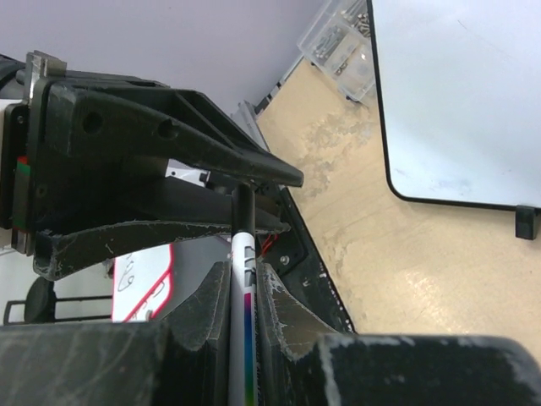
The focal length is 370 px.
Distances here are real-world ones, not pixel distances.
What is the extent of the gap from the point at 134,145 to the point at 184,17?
0.555 m

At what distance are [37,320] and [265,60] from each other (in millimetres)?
2378

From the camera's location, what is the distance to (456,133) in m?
0.347

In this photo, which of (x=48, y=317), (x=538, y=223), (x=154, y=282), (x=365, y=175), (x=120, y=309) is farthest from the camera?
(x=48, y=317)

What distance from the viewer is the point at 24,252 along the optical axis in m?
0.139

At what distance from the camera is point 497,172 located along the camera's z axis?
32.9 centimetres

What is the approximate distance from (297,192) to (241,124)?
0.799ft

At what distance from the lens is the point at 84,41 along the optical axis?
587 mm

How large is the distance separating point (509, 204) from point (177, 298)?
61.4 centimetres

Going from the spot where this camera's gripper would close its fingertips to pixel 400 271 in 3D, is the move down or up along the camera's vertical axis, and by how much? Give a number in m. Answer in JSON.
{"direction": "down", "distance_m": 0.048}

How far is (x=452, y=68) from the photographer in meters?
0.333

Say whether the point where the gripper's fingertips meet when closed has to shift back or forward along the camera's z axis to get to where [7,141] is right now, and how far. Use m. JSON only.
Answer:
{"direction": "back", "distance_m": 0.023}

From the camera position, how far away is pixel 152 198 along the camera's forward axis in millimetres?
174

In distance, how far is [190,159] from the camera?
0.531 feet

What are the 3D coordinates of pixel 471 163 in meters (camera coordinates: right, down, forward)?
(0.183, -0.036, 0.344)

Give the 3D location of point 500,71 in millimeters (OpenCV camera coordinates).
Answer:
(185, -106, 306)

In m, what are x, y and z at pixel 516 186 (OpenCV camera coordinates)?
(0.208, -0.014, 0.320)

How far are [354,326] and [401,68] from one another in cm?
29.0

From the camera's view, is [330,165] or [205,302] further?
[330,165]

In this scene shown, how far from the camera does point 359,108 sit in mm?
528

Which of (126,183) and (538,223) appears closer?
(126,183)

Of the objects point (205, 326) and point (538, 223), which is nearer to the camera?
point (205, 326)

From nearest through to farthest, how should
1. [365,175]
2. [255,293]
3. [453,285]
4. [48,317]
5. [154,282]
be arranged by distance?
[255,293] < [453,285] < [365,175] < [154,282] < [48,317]

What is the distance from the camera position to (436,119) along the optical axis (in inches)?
14.09

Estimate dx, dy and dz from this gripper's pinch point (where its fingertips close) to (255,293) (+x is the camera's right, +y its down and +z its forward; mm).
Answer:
(6, -2, -41)

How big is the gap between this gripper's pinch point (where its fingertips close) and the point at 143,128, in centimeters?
7.1
